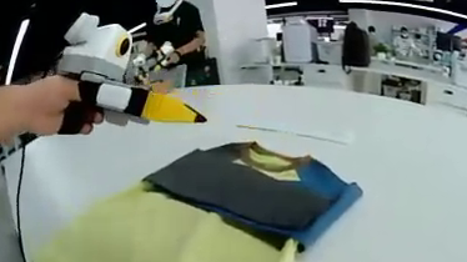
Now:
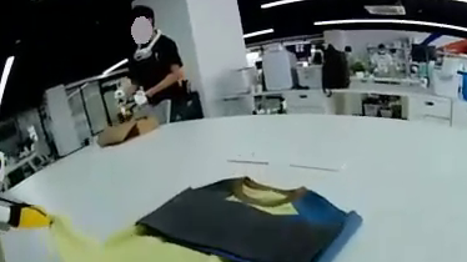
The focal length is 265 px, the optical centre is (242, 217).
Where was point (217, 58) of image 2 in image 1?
[237, 26]
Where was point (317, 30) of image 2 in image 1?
[342, 7]
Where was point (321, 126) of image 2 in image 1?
[335, 100]
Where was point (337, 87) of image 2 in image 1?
[357, 65]
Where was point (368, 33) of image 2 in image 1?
[394, 15]
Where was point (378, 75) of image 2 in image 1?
[400, 58]
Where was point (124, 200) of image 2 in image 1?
[133, 158]
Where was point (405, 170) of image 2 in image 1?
[412, 151]
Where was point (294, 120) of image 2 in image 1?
[309, 92]
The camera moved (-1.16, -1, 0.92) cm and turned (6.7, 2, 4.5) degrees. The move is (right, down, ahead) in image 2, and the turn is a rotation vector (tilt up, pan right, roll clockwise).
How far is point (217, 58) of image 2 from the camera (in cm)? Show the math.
Same point in image 1: (237, 26)
Lens distortion: too large to triangulate
Depth ~ 275.5 cm
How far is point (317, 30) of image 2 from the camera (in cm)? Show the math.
Same point in image 1: (342, 7)
Lens distortion: too large to triangulate
Depth ~ 496.1 cm
